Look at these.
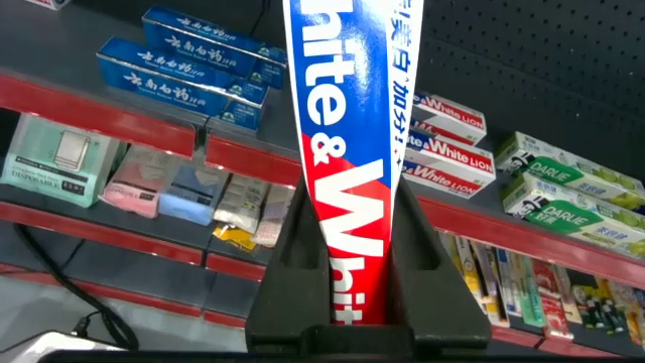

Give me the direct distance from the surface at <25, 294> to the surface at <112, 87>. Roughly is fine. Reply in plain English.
That's roughly 976 mm.

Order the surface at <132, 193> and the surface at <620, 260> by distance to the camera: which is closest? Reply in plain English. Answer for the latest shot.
The surface at <620, 260> is nearer.

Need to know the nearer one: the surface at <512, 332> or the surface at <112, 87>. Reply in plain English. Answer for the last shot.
The surface at <112, 87> is closer to the camera.

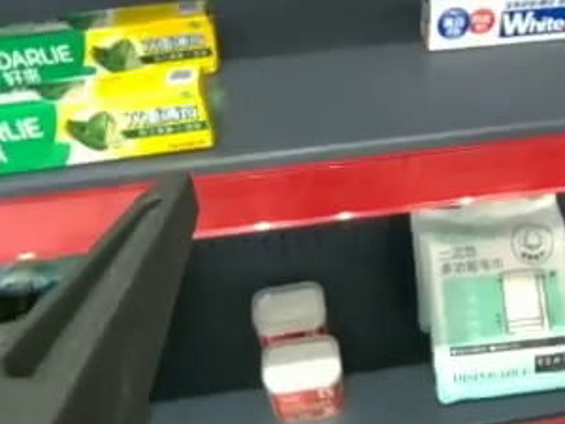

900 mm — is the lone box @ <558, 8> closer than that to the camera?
Yes.

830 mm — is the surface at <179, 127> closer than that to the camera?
Yes.

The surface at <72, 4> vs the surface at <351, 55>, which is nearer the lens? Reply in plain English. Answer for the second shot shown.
It's the surface at <351, 55>.

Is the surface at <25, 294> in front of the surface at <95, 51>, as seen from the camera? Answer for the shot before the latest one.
No.

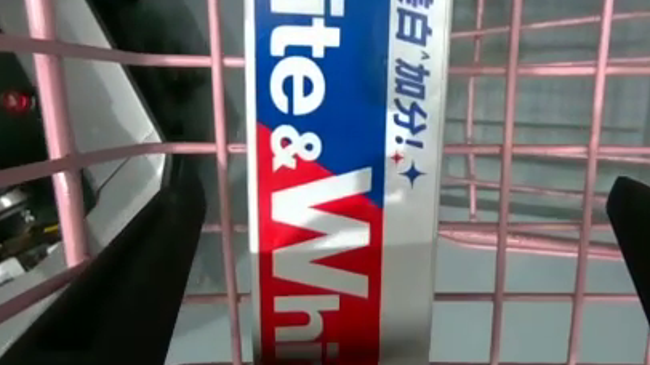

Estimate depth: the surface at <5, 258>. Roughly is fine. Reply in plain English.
Estimated at 741 mm.

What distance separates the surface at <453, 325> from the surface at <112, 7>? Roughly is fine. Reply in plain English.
Estimated: 610 mm.

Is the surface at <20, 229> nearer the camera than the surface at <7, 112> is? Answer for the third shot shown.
No.

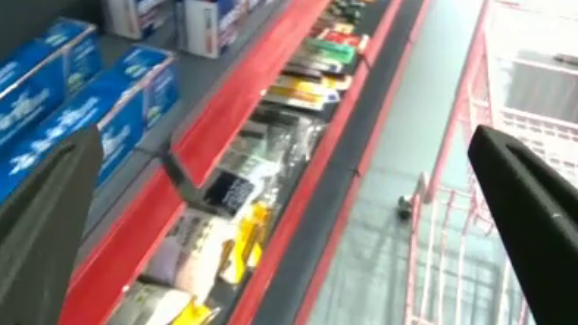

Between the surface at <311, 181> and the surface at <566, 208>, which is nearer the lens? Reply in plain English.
The surface at <566, 208> is nearer the lens.

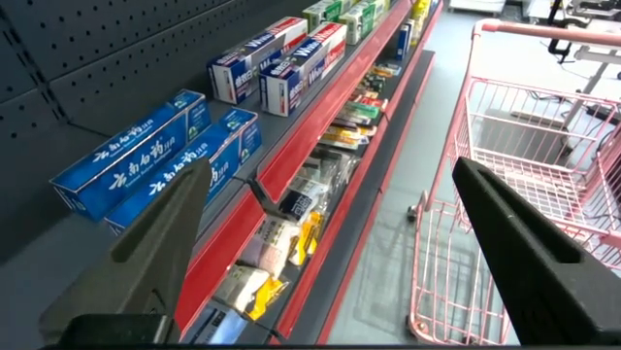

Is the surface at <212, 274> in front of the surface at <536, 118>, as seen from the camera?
Yes.

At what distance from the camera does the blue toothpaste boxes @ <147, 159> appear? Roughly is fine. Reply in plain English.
Roughly 341 mm from the viewpoint.

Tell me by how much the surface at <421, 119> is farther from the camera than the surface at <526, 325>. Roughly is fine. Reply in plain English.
Something like 1913 mm.

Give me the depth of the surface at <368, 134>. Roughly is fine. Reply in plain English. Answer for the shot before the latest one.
Looks like 1544 mm.

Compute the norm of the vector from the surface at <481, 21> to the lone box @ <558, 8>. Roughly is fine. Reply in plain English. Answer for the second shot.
Approximately 61 mm.

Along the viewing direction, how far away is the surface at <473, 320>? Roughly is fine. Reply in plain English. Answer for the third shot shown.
765 mm.

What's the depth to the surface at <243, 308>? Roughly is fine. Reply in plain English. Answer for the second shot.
About 821 mm.

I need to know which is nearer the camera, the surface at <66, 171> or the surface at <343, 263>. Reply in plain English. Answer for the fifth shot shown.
The surface at <66, 171>, by the look of it.

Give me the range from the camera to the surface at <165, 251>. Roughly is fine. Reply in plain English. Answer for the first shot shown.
740 mm or so.

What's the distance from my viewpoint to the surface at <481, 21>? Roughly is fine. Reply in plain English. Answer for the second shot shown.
Close to 455 mm.

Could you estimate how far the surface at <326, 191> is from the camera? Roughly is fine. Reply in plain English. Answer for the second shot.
I'd say 386 mm.

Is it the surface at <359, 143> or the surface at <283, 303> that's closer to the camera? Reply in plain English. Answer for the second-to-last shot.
The surface at <283, 303>.

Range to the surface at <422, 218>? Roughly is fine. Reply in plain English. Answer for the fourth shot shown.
Close to 1498 mm.

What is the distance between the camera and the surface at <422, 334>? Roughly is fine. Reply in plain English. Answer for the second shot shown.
That's 748 mm.

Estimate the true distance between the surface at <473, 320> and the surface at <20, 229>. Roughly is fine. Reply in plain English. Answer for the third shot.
Around 665 mm, point to point.

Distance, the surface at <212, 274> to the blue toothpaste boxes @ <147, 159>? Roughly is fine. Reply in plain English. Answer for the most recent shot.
About 145 mm apart.

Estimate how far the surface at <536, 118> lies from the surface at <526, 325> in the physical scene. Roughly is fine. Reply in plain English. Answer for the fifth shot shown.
Straight line: 2449 mm.

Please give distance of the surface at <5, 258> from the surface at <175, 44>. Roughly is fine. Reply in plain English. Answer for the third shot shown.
It's about 372 mm.

